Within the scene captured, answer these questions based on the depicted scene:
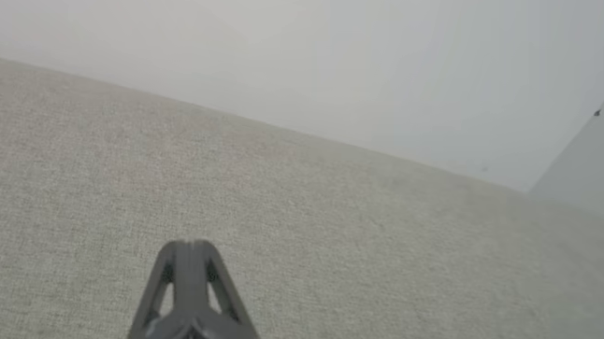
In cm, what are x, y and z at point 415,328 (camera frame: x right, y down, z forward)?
(6.3, 9.2, 28.4)

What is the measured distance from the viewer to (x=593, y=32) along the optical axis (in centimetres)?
76.7

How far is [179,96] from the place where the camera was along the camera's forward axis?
63.2 cm

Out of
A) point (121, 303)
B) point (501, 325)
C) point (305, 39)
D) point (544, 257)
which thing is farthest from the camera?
point (305, 39)

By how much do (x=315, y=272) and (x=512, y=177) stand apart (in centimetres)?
68.9

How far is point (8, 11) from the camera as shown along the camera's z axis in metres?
0.510

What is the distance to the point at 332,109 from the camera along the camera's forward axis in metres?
0.715

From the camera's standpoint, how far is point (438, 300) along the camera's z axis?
315 mm

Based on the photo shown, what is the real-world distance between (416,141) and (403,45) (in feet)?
0.545

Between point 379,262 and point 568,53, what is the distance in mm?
604

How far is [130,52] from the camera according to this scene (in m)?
0.582

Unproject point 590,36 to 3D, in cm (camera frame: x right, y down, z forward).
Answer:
(40.4, -19.0, 76.9)

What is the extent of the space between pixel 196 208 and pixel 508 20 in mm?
588

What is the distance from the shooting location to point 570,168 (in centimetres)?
94.3

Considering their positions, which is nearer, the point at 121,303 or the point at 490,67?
the point at 121,303

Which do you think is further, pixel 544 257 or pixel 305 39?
pixel 305 39

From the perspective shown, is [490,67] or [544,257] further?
[490,67]

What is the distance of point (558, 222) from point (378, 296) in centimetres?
30.3

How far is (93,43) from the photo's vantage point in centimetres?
56.1

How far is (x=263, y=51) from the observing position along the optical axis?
63.6cm

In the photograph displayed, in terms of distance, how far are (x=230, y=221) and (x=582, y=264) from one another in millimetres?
321

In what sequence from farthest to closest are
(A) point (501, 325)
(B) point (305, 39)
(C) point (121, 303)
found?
(B) point (305, 39), (A) point (501, 325), (C) point (121, 303)

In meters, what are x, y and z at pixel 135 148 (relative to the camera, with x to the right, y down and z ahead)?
(-0.123, -0.017, 0.330)
